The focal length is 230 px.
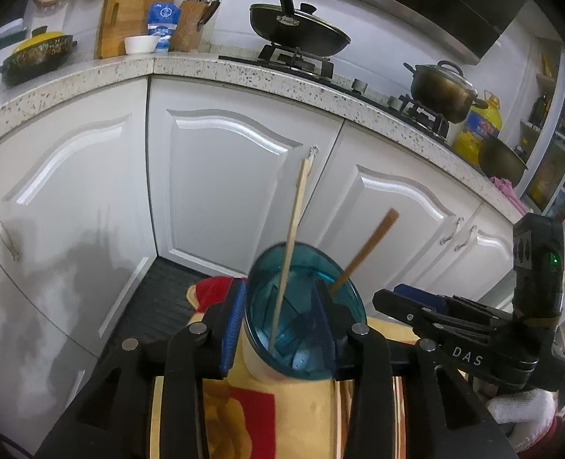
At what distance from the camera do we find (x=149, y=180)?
575 millimetres

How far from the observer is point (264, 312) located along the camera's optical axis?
0.665ft

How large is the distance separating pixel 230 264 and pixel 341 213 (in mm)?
407

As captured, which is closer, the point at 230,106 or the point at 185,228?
the point at 230,106

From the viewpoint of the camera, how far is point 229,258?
730 mm

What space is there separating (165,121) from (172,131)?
3.3cm

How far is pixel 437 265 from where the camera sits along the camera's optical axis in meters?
0.609

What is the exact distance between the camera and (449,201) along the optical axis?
0.469 m

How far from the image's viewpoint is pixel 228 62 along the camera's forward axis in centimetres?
34.5

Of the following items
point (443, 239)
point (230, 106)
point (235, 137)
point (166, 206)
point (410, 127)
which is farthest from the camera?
point (166, 206)

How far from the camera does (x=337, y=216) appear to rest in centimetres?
56.0

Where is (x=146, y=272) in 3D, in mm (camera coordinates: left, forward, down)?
(496, 722, 156)

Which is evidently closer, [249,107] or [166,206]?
[249,107]

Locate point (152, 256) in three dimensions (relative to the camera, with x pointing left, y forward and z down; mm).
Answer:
(485, 758, 99)

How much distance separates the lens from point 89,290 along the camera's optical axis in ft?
1.313

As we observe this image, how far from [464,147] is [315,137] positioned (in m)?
0.802

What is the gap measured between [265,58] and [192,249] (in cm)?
67.9

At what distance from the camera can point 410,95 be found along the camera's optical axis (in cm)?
76.3

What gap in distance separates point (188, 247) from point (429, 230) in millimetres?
751

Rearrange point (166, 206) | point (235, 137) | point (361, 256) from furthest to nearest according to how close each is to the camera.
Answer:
point (166, 206) → point (235, 137) → point (361, 256)

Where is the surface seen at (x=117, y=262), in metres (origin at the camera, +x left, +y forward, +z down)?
(0.463, 0.521, 0.092)

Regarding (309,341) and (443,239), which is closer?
(309,341)

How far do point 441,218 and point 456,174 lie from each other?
14.4 centimetres
